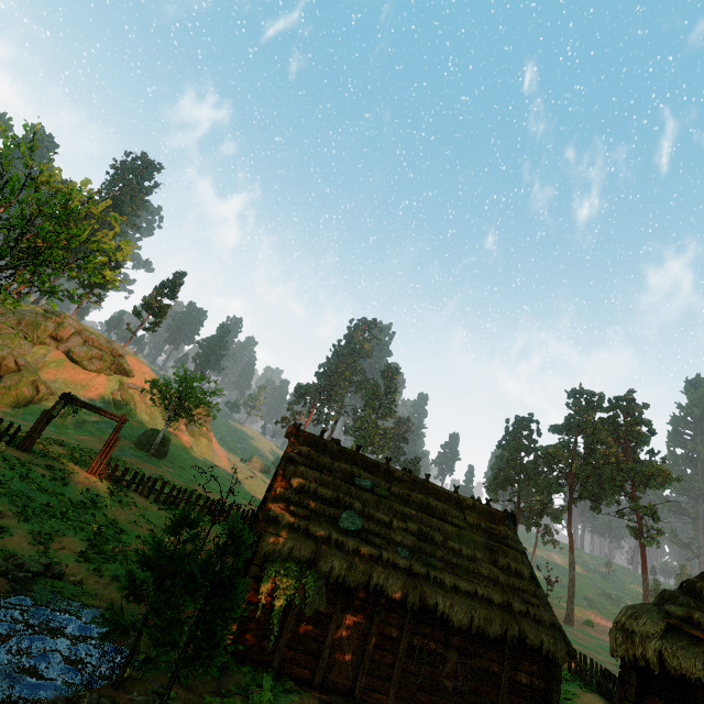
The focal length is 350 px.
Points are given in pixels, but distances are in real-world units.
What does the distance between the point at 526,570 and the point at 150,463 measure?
34084mm

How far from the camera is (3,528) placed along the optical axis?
13375 mm

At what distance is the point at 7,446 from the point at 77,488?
523 cm

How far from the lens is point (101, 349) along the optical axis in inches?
1912

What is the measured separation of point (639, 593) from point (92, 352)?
11562 centimetres

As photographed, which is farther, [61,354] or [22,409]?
[61,354]

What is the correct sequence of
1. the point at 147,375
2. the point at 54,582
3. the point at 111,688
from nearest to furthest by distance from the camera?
the point at 111,688, the point at 54,582, the point at 147,375

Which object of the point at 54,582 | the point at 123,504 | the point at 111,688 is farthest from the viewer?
the point at 123,504

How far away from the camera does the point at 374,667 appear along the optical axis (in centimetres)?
1166

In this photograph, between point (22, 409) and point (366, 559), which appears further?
point (22, 409)

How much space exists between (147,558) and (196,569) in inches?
91.4

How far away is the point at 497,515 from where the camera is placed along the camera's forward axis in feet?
59.5

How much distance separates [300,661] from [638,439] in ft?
220

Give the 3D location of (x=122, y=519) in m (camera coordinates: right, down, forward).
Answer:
(-12.18, 8.91, 18.69)

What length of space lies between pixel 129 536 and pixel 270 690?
12.6m

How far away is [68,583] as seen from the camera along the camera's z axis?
11.8 m

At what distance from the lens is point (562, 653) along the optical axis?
42.4ft

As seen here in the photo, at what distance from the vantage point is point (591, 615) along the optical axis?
5969cm

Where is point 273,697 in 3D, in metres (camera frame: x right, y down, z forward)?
(-2.02, 8.89, 9.05)

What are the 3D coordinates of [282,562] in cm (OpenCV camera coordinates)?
(-237, 714, 1194)

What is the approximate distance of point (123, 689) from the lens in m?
7.48

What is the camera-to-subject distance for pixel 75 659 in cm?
913

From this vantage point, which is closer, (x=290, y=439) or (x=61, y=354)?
(x=290, y=439)
